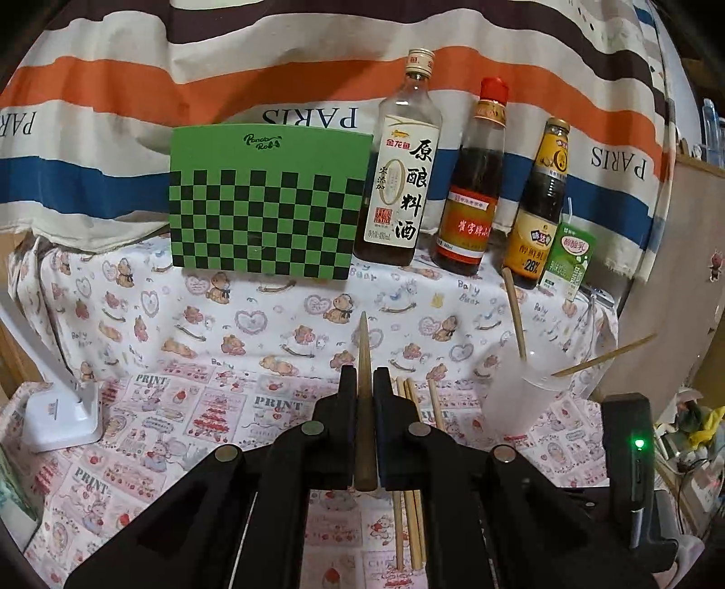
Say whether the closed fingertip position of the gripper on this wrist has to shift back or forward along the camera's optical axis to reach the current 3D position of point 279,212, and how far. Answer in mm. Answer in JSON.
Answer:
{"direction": "forward", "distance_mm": 84}

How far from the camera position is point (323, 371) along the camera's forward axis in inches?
13.11

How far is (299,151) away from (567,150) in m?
0.33

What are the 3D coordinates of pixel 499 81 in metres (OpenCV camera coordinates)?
(0.164, -0.262, 0.220)

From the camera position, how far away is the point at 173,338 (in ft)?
0.91

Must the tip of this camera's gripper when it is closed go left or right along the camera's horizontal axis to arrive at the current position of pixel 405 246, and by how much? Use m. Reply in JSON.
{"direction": "right", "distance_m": 0.049}

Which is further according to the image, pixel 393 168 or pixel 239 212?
pixel 393 168

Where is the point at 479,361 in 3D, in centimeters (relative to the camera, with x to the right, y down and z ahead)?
(16.8, 8.3, 36.2)

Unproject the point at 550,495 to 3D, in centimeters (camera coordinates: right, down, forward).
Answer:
(4.4, 4.5, 4.1)

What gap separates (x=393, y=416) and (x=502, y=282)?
0.31 meters

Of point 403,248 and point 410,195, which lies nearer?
point 410,195

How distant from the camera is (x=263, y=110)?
0.875 ft

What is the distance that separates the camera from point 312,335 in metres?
0.31

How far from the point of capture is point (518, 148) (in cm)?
27.9

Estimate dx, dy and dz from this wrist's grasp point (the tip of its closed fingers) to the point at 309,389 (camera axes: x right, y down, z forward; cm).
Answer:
(-6.0, 6.8, 18.3)

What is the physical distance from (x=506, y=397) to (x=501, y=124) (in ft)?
1.04

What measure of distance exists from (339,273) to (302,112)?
229 millimetres

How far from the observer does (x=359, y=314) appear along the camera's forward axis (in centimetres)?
30.0

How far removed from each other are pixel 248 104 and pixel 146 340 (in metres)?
0.31

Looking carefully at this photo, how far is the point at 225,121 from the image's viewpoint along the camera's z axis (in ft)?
0.79

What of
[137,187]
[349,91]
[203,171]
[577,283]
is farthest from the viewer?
[577,283]

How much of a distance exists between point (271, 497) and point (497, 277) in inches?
14.74

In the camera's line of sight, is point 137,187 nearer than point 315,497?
No

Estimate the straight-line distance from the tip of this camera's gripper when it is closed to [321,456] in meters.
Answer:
0.06

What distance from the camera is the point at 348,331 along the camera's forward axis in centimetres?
31.0

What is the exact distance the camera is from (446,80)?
0.767 ft

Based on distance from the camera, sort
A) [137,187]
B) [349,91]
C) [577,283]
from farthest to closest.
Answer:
[577,283]
[349,91]
[137,187]
